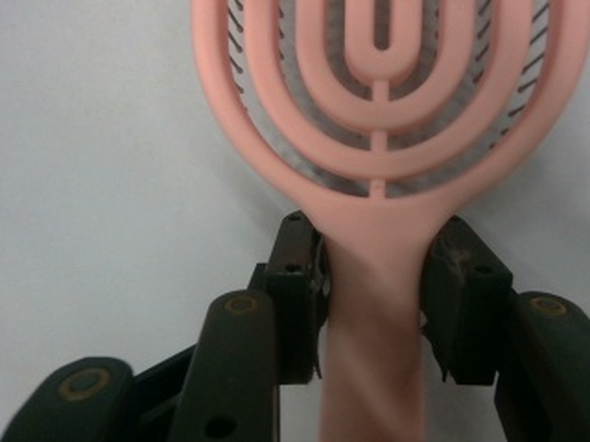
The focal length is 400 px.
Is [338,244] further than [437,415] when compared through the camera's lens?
No

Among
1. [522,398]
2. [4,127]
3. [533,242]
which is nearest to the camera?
[522,398]

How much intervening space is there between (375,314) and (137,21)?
0.336 feet

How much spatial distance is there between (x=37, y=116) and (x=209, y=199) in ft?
0.183

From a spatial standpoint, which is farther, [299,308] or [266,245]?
[266,245]

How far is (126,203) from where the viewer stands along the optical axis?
0.389 ft

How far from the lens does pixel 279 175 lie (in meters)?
0.077

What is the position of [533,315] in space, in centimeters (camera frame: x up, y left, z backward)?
(-1.5, -3.8, -6.1)

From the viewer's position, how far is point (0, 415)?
12.9cm

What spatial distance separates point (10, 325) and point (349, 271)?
108mm

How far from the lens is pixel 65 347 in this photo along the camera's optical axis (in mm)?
124

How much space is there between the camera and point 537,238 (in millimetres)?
102

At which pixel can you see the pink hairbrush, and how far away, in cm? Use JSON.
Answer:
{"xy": [382, 120], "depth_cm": 7.1}

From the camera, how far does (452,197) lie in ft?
0.244

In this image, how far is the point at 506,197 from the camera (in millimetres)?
103

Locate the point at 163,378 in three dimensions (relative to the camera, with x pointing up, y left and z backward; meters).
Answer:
(-0.026, 0.021, -0.066)

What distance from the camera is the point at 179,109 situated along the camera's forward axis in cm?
11.5
